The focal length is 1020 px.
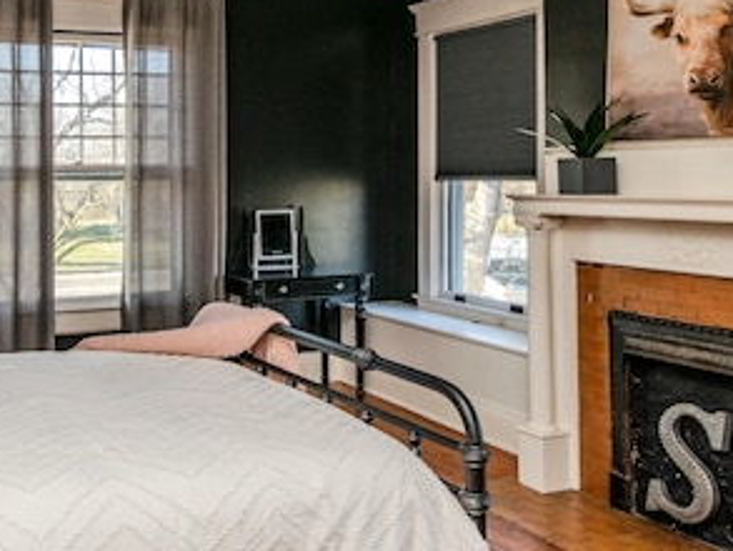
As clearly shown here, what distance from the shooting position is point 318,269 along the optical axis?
6.12m

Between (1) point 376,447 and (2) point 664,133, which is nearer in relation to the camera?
(1) point 376,447

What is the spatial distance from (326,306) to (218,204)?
103 cm

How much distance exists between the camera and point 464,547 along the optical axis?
2.27 m

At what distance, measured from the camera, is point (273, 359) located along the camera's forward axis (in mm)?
3766

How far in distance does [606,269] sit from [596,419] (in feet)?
2.02

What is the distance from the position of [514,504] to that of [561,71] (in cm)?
181

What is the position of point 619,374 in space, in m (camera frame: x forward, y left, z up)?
(4.11, -0.98, -0.39)

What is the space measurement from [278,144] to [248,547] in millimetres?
4142

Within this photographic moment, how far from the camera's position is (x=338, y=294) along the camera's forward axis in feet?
19.2

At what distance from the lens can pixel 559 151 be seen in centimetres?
435

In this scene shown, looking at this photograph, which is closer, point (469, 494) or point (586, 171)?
point (469, 494)

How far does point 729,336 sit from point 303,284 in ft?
8.58

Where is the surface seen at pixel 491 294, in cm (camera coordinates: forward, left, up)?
(567, -67, -11)

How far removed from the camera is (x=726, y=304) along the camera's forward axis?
3671 mm

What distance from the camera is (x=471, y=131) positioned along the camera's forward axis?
5.63 m

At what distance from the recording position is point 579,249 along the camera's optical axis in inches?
167

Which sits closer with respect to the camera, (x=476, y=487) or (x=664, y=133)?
(x=476, y=487)

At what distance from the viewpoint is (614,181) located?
4.05 m

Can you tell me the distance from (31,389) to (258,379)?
0.68 m

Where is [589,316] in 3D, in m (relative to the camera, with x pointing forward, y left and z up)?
(4.26, -0.90, -0.17)
